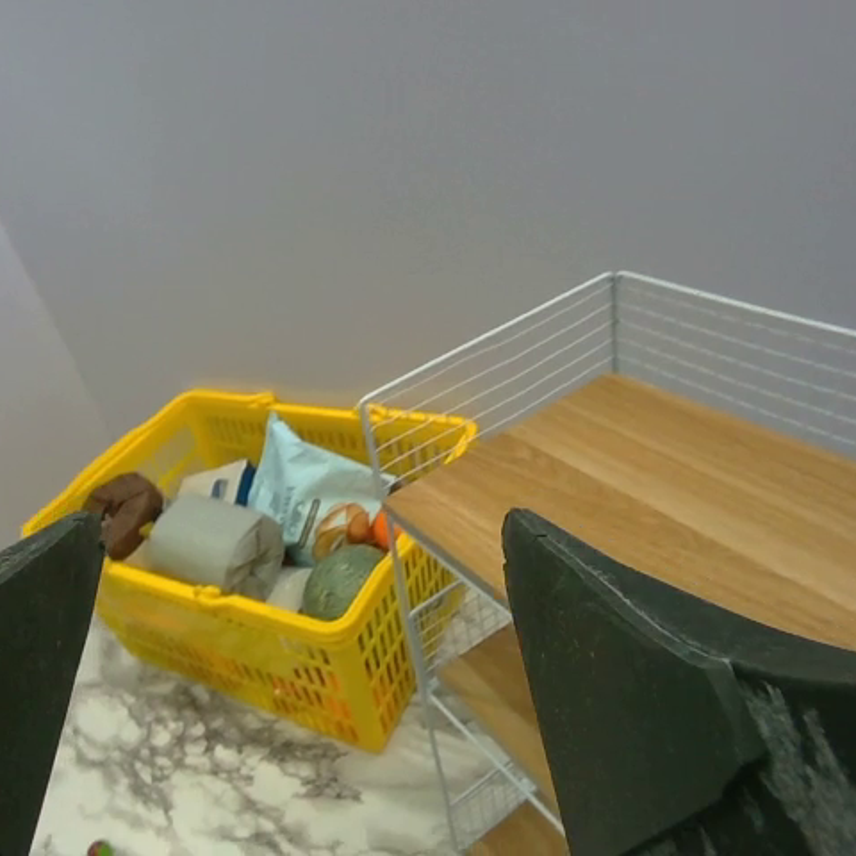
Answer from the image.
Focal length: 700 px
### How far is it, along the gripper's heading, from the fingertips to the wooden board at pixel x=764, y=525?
About 9.6 cm, forward only.

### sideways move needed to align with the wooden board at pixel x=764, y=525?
Maybe 21.5 cm to the right.

